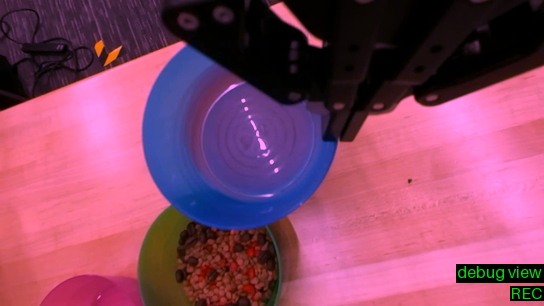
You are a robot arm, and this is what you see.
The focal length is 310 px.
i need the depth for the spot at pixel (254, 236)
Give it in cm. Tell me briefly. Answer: 36.9 cm.
